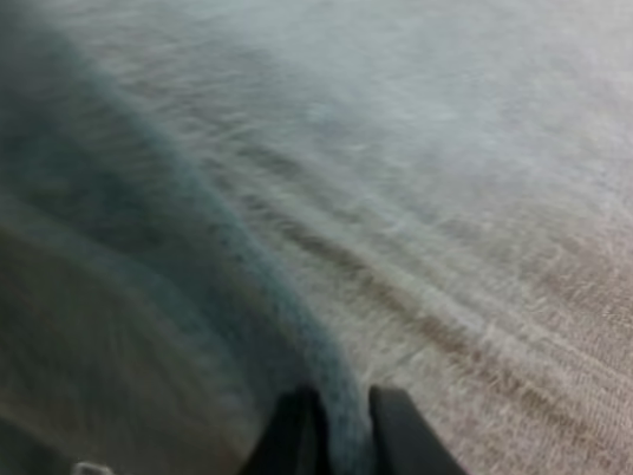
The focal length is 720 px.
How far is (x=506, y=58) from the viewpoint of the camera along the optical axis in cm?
35.9

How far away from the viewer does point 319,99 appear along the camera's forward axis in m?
0.359

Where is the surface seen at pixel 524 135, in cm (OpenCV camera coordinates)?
(10.0, -4.9, 35.2)

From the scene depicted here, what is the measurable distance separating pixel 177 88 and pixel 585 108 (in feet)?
0.652

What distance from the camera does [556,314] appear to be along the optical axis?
33.5 cm

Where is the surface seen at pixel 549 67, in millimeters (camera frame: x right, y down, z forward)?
(113, -82, 357)

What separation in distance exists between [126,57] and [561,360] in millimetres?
257

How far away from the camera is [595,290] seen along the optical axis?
0.336 m

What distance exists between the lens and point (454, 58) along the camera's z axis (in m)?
0.360

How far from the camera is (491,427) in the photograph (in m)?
0.326

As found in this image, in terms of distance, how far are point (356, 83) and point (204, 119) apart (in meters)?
0.077

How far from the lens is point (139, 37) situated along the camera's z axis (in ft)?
1.209

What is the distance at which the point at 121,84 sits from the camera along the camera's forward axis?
0.364m

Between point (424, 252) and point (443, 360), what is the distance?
0.052 meters

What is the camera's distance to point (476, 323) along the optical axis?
335 millimetres

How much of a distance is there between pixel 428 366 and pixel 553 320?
6.1cm

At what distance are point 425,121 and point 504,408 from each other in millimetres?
141

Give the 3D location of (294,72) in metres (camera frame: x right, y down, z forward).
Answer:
(-0.011, -0.082, 0.362)
